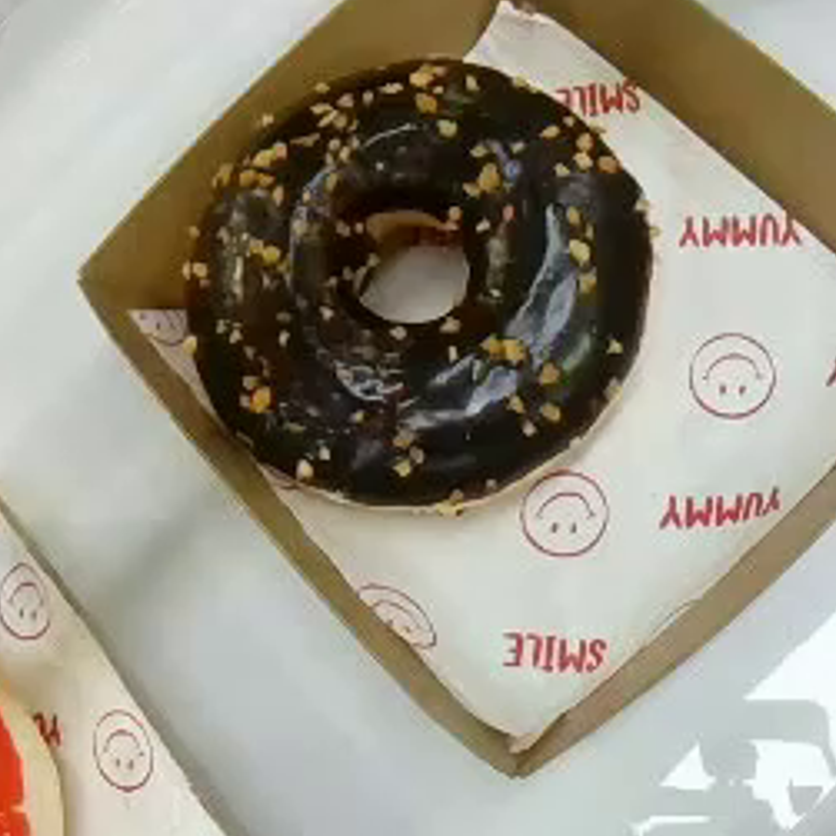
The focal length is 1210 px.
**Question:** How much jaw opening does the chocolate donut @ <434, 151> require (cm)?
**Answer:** 9.0 centimetres

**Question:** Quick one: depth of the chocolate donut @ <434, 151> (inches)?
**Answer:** 9.0 inches

